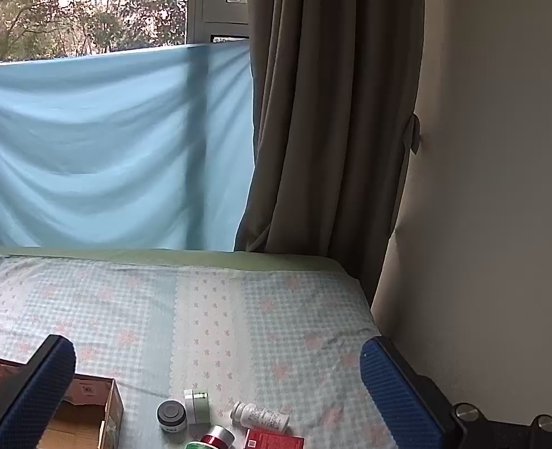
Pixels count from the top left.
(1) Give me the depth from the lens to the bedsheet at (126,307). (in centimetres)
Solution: 77.6
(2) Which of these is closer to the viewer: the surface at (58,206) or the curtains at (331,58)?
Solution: curtains at (331,58)
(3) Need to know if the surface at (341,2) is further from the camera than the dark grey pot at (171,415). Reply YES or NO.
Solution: YES
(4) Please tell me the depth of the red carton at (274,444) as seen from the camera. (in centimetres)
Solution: 49.9
